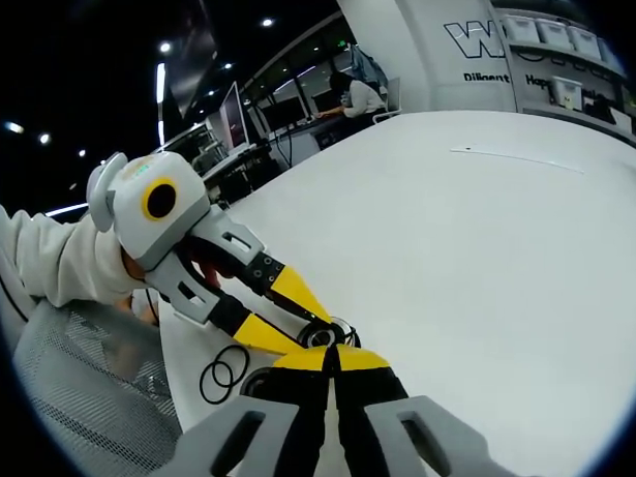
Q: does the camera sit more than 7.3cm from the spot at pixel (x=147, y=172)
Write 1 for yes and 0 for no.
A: 1
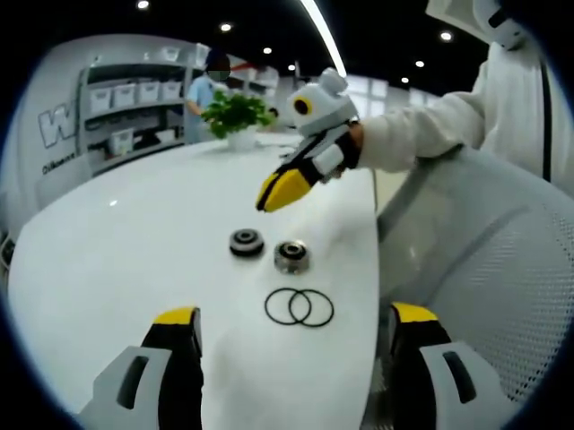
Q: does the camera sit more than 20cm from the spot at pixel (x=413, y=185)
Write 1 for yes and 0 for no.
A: 1
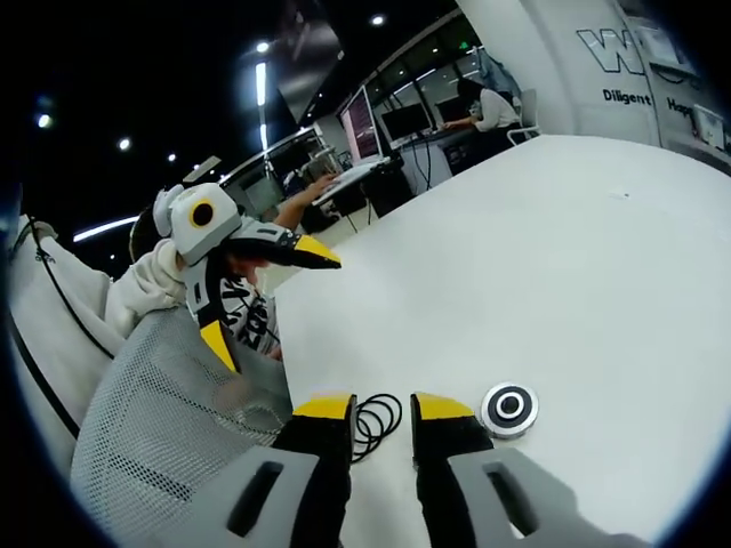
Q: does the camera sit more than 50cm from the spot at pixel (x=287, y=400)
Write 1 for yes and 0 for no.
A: 0
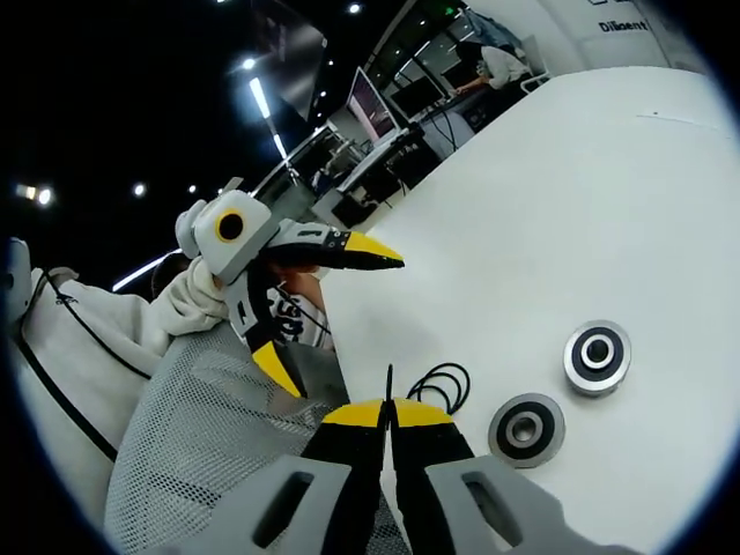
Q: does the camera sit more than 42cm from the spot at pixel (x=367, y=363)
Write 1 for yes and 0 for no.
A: 0
